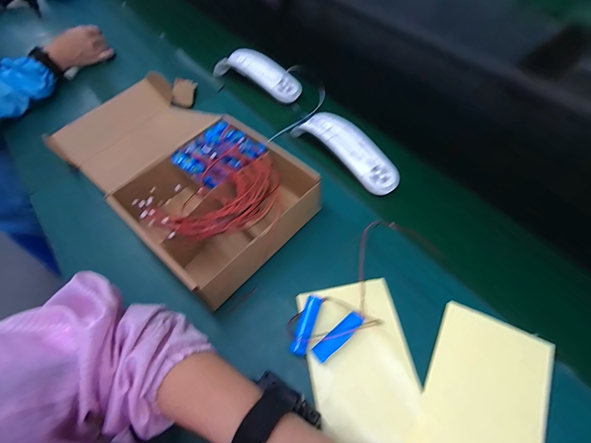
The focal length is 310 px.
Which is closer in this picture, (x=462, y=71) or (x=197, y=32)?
(x=462, y=71)

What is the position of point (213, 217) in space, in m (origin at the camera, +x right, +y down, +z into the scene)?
(-0.097, -0.005, 0.369)

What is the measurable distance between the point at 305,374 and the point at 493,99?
0.679 metres

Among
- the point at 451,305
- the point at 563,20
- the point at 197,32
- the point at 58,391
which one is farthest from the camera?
the point at 197,32

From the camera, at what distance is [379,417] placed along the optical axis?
322 mm

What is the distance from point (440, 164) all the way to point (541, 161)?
7.46 inches

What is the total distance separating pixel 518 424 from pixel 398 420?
0.114 m

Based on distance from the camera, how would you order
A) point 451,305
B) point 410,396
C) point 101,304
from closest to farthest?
1. point 101,304
2. point 410,396
3. point 451,305

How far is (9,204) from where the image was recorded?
804 mm

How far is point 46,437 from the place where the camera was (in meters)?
0.204

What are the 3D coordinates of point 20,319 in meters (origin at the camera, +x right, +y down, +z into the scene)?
(-0.235, 0.083, 0.267)

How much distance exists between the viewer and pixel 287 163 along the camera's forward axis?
0.428m

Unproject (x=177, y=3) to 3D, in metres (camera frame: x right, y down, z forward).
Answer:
(-0.511, -0.946, 1.353)

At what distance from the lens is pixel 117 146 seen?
1.821ft

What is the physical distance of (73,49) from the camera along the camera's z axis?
666 millimetres

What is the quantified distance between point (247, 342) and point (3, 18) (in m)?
1.168

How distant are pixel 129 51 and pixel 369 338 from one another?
0.833 meters

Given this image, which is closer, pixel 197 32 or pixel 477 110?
pixel 477 110

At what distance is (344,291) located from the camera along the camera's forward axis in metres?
0.380

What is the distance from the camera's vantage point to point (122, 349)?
10.50 inches

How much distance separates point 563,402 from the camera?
47.4cm

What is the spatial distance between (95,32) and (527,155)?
968mm

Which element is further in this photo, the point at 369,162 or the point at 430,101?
the point at 430,101
